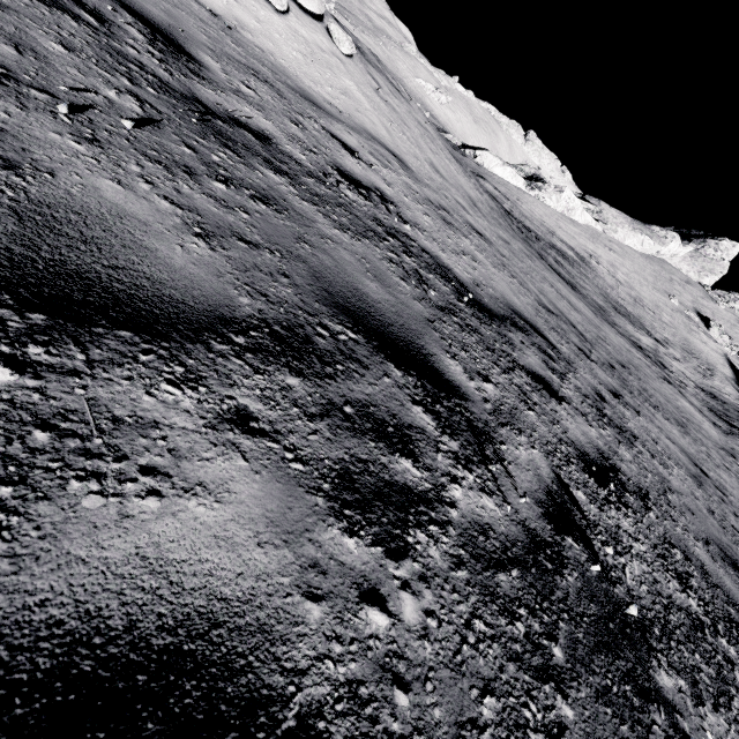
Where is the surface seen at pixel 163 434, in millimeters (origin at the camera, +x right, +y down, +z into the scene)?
(-597, 189, 1070)

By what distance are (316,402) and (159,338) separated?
63cm

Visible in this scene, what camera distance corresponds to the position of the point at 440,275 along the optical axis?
4289 mm

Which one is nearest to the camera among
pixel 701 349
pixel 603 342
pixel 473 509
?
pixel 473 509

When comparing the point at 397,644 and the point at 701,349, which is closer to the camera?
the point at 397,644

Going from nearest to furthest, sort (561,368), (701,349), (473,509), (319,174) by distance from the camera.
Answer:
(473,509), (319,174), (561,368), (701,349)

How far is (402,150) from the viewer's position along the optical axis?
729 cm

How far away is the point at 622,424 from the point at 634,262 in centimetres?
3193

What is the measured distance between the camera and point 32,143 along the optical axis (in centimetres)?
154

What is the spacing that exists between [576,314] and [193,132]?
10.8m

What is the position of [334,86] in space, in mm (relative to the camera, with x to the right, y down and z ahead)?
(-650, -5235, 6824)

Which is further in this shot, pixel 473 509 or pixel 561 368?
pixel 561 368

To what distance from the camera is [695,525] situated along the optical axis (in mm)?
4484

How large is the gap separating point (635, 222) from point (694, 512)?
4103cm

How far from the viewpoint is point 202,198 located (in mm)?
2104

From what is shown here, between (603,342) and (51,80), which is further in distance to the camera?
(603,342)

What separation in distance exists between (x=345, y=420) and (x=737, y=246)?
6064 cm

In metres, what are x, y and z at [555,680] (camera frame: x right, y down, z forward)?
(0.70, 1.17, 1.39)

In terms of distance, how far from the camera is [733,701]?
2.23 m

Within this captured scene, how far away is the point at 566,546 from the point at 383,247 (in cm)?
286

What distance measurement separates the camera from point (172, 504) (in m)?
0.97

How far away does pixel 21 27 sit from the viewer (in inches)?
84.0

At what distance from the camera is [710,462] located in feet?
30.6
